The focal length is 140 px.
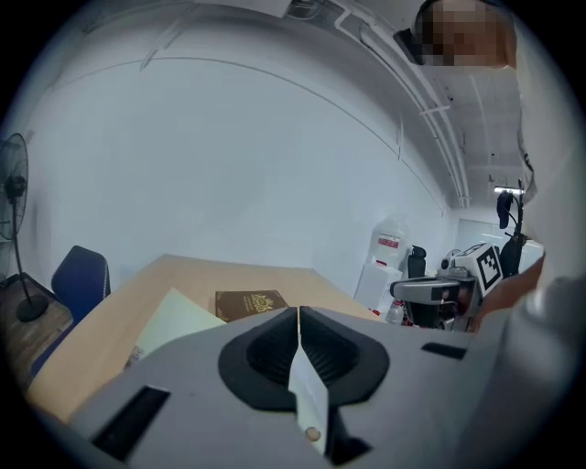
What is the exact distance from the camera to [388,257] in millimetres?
1130

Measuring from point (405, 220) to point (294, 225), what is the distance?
3.429 feet

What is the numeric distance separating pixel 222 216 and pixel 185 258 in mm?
327

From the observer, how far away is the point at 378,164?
116.5cm

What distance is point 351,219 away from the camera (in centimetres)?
111.6

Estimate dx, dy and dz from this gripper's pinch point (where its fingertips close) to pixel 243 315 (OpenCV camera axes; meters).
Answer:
(-0.150, 0.162, 0.222)

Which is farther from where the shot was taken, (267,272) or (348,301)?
(267,272)

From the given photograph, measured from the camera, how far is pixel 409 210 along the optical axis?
152.1 cm

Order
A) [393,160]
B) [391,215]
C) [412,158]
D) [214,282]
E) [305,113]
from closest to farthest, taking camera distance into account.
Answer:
1. [214,282]
2. [305,113]
3. [391,215]
4. [393,160]
5. [412,158]

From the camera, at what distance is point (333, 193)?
1.01 m

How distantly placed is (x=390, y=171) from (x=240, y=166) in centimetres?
149.0

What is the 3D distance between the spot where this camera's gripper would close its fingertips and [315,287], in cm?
66.1

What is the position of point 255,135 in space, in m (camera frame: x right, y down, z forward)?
(-0.244, -0.630, 0.725)

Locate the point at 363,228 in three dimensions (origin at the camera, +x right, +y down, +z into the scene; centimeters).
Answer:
(63.3, -7.4, 119.5)

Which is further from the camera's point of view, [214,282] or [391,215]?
[391,215]

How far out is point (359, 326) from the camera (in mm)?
68

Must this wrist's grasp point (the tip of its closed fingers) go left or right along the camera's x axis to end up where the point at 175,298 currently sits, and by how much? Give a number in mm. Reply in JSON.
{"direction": "left", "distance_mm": 228}

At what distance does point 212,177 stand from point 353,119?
1280mm

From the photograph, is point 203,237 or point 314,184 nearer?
point 203,237

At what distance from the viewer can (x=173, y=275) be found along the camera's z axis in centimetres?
46.9

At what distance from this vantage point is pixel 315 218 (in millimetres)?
982

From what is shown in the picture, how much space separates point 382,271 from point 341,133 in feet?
4.07

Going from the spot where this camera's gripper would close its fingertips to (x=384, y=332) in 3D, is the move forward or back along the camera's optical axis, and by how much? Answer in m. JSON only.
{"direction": "back", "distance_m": 0.051}

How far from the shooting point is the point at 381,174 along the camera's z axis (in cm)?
119.6

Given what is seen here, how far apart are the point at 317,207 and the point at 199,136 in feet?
2.91

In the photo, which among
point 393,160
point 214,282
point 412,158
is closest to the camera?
point 214,282

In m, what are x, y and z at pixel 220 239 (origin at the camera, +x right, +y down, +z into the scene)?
(-0.444, 0.017, 0.757)
